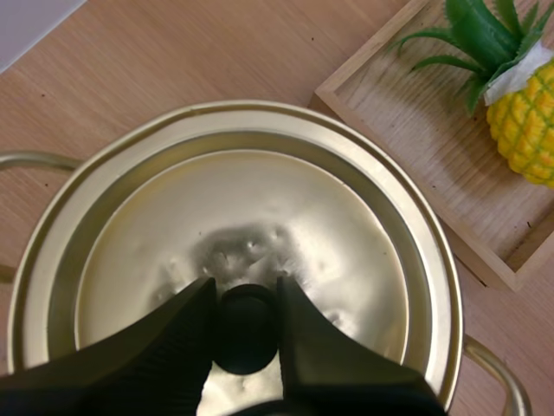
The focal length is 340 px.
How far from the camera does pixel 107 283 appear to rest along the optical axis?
0.14 meters

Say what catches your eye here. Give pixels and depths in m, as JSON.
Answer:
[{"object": "lid", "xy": [260, 217], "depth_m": 0.143}, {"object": "small black knob", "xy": [247, 339], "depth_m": 0.118}]

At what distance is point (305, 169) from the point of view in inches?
5.61

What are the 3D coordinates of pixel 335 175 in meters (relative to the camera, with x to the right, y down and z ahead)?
(0.023, -0.012, 0.142)

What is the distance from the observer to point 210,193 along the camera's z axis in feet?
0.46

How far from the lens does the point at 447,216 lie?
189 mm

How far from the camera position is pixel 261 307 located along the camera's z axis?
4.68 inches

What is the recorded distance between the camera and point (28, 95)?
0.21 m

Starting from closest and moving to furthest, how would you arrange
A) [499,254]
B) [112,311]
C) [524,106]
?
[112,311] < [524,106] < [499,254]

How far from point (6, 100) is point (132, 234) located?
0.15 metres

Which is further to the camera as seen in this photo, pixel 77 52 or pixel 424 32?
pixel 77 52

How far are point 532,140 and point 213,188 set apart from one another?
0.521 ft

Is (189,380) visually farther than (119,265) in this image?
No

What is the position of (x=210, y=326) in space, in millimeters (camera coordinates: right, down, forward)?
(-25, 44, 119)

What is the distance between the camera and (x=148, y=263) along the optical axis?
14.0 cm

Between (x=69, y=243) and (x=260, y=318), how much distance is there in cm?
7.9

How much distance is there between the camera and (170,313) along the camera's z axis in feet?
0.32

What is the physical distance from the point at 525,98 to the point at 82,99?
24.8 cm
